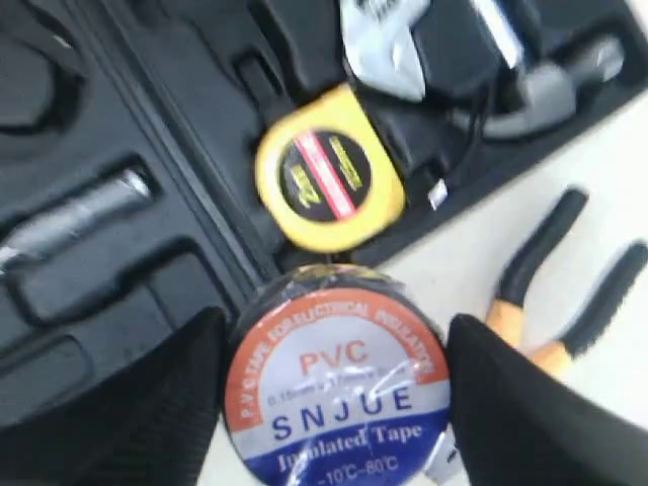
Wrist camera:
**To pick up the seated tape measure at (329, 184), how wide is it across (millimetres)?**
56 mm

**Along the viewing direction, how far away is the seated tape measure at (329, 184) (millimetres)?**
209 mm

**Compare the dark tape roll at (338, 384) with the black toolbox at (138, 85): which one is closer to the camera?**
the dark tape roll

